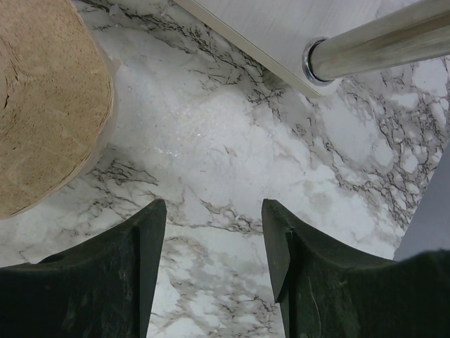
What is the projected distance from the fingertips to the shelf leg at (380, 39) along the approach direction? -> approximately 4.4 cm
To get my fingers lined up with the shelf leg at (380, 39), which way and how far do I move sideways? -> right 7.8 cm
